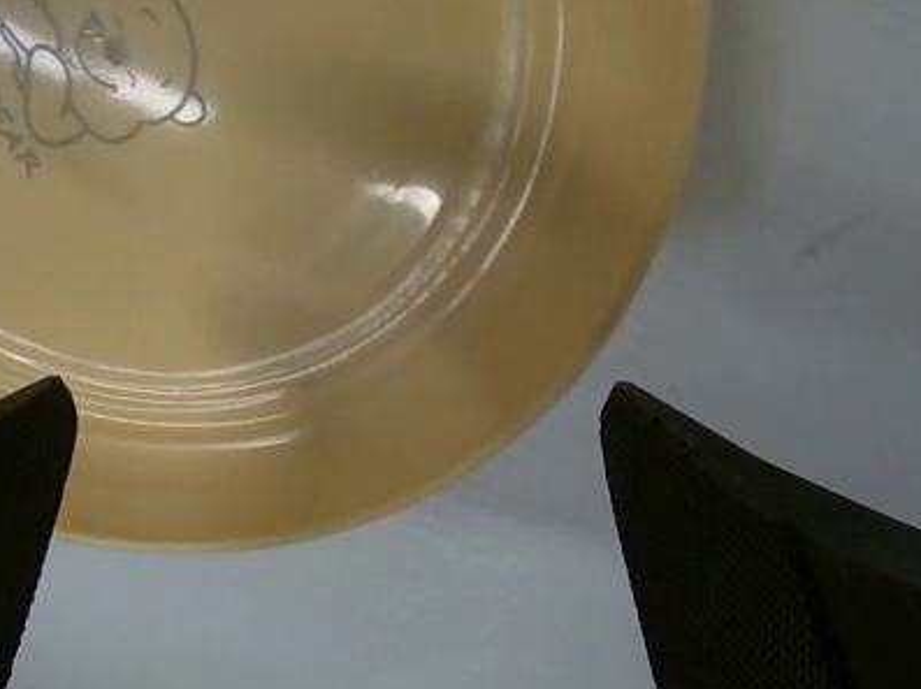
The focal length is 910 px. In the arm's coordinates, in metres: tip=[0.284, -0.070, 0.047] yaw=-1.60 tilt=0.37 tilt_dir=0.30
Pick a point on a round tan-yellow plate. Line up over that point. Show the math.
Round tan-yellow plate: pixel (235, 82)
Where the gripper would land: (363, 299)
Gap right in the image: about -0.022 m
Gap up in the image: about 0.042 m
Image right, in the arm's axes = (cos(yaw), sin(yaw)) = (cos(-1.60), sin(-1.60)) = (-0.029, -1.000)
Image up, in the arm's axes = (-sin(yaw), cos(yaw)) = (1.000, -0.029)
Move = gap right * image right + gap up * image up = -0.022 * (-0.029, -1.000) + 0.042 * (1.000, -0.029) = (0.043, 0.021) m
Goal = tip + move = (0.284, -0.070) + (0.043, 0.021) = (0.327, -0.049) m
Distance to move = sqrt(0.043^2 + 0.021^2) = 0.048 m
Lined up already (within 0.02 m)? 0.048 >= 0.02, so no
